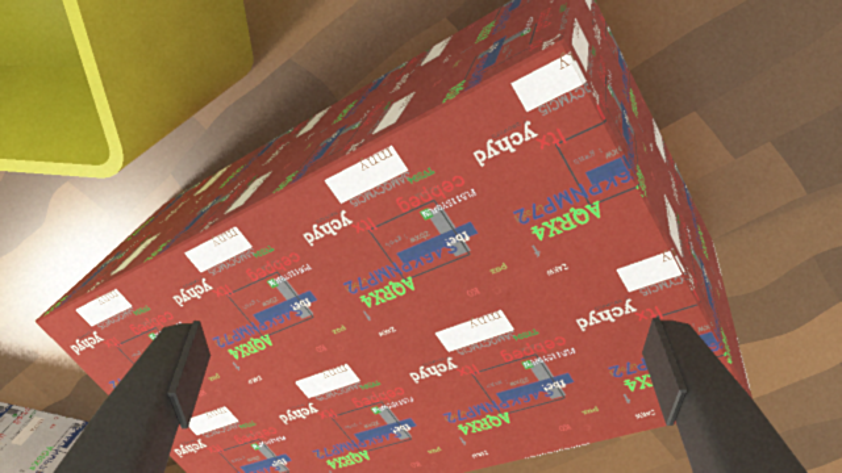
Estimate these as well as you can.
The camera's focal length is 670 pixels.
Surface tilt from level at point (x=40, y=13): 0 degrees
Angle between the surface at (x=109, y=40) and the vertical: 0 degrees
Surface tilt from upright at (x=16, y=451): 0 degrees
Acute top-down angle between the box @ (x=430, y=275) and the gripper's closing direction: 33 degrees
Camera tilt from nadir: 35 degrees
